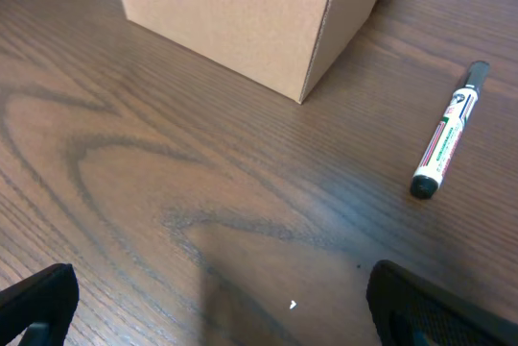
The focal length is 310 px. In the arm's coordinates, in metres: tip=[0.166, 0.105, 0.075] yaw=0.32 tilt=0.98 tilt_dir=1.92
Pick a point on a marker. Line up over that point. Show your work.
Marker: at (447, 130)
Where the gripper would land: (224, 319)
Error right in the image ≈ 0.151 m
Error up in the image ≈ 0.114 m
Image right, in the arm's axes = (cos(yaw), sin(yaw)) = (cos(0.32), sin(0.32)) = (0.949, 0.315)
Image up, in the arm's axes = (-sin(yaw), cos(yaw)) = (-0.315, 0.949)
Move = error right * image right + error up * image up = 0.151 * (0.949, 0.315) + 0.114 * (-0.315, 0.949) = (0.107, 0.156) m
Goal = tip + move = (0.166, 0.105) + (0.107, 0.156) = (0.273, 0.261) m
Length of the move = sqrt(0.107^2 + 0.156^2) = 0.189 m
Already lined up (within 0.02 m)? 0.189 >= 0.02, so no
